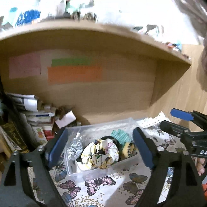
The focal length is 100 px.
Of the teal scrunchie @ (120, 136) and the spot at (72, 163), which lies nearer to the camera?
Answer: spot at (72, 163)
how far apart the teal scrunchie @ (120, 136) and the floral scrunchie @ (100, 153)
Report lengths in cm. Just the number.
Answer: 9.5
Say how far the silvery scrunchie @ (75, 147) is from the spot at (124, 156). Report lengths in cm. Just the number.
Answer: 13.1
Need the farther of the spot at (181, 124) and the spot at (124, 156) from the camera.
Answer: spot at (181, 124)
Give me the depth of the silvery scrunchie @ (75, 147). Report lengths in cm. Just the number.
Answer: 20.7
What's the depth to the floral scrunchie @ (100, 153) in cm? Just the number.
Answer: 20.9
